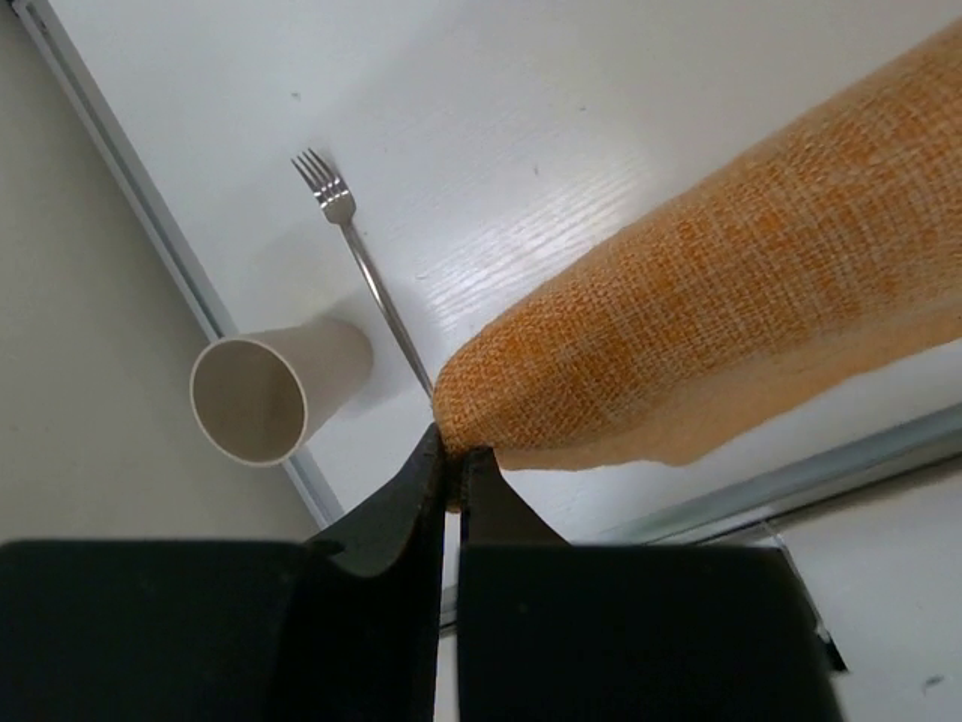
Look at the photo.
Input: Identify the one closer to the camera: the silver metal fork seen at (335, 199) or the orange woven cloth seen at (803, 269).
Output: I'd say the orange woven cloth.
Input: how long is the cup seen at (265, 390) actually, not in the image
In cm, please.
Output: It's 13.1 centimeters long.
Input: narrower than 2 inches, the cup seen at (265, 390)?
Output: no
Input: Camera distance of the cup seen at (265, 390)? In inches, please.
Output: Roughly 17.1 inches from the viewpoint.
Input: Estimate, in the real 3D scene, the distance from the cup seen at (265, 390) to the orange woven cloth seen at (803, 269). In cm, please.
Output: Roughly 38.8 centimeters.
